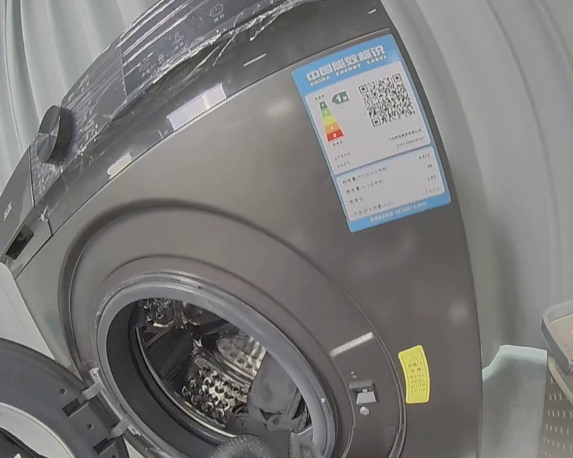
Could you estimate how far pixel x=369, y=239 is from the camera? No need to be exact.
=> 18 centimeters
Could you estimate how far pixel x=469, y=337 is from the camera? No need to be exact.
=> 17 centimeters
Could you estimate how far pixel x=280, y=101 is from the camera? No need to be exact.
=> 18 centimeters
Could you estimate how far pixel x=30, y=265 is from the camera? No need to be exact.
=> 31 centimeters
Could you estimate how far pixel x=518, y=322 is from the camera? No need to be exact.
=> 66 centimeters
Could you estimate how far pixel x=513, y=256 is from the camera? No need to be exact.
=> 64 centimeters
